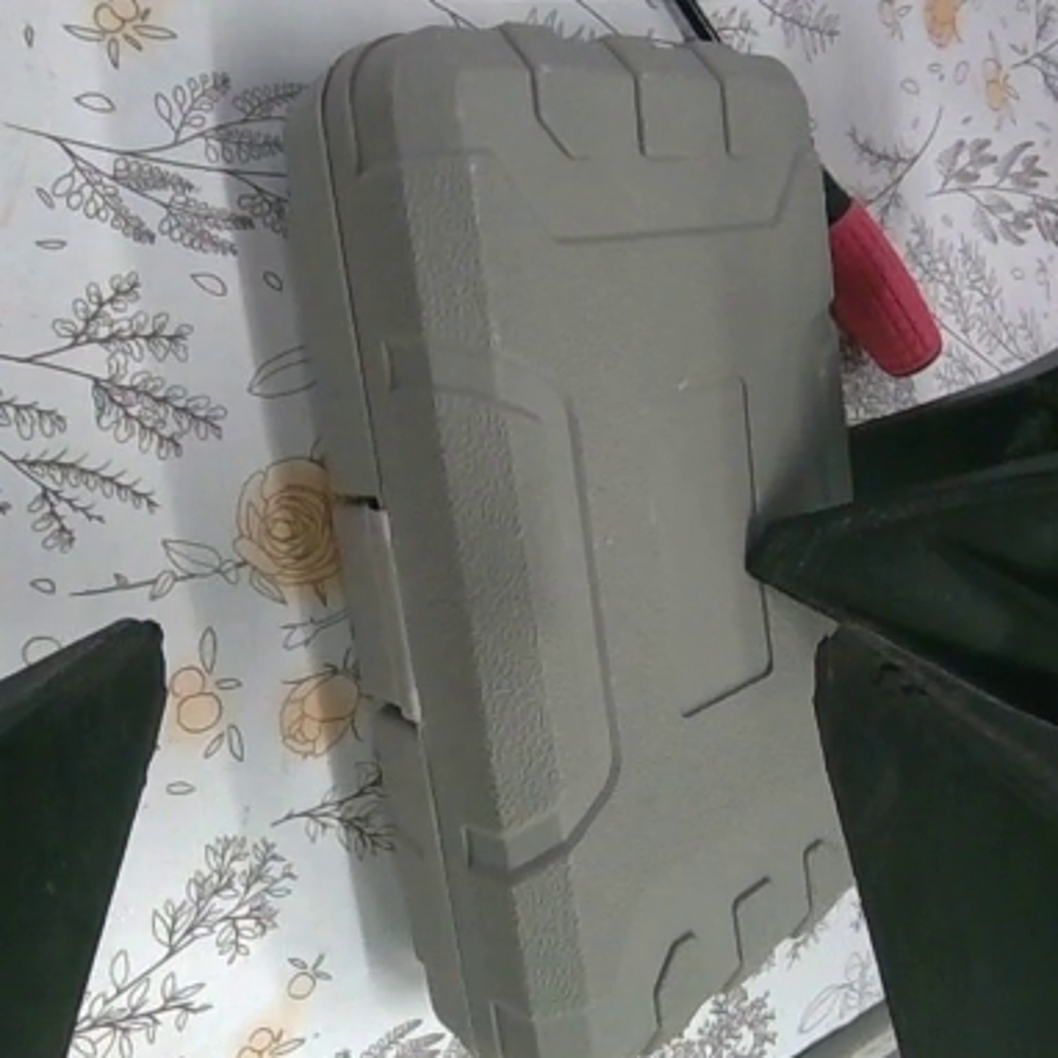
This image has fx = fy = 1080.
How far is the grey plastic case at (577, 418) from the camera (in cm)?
20.9
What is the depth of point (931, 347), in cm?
30.9
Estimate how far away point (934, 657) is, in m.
0.221
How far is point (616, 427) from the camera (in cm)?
20.5
